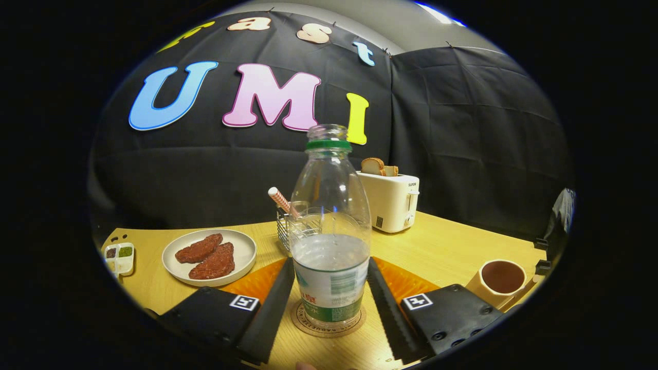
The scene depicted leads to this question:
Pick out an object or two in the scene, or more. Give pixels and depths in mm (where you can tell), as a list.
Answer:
- wire basket [288, 228]
- white plate [205, 260]: 199 mm
- round coaster [329, 331]
- white toaster [389, 200]: 390 mm
- orange mat [406, 282]: 91 mm
- cream cup [501, 280]

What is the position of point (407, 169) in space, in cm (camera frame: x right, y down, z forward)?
(44.8, -15.6, 94.3)

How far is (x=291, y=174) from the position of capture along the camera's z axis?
1.768 ft

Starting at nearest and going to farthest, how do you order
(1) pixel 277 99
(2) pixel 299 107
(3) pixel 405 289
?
(3) pixel 405 289, (1) pixel 277 99, (2) pixel 299 107

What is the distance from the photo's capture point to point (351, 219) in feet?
0.341

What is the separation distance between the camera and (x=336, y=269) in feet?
0.323

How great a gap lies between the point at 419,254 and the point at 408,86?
117.7 cm

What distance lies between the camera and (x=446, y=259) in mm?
260

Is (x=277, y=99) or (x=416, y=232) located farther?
(x=277, y=99)

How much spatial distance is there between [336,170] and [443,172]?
0.916 meters

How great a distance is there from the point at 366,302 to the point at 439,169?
0.893m

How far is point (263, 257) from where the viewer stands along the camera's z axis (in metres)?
0.272

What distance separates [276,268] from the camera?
4.72 inches

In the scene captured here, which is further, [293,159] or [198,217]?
[293,159]

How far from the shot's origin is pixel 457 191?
2.396 feet

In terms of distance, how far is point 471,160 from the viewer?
65.5 cm

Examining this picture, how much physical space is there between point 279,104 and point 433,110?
0.866 meters

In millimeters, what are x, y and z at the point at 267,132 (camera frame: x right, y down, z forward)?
(-203, -208, 460)
